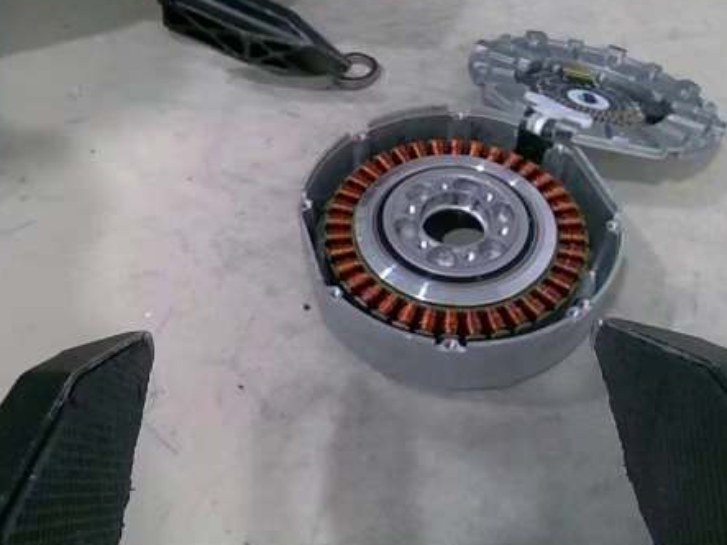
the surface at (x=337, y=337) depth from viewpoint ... 19.1 cm
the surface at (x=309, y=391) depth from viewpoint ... 18.8 cm
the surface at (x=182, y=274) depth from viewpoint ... 21.4 cm
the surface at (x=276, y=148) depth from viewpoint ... 25.1 cm
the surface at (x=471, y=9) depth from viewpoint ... 30.9 cm
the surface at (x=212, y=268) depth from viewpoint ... 21.6 cm
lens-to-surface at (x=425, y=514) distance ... 16.6 cm
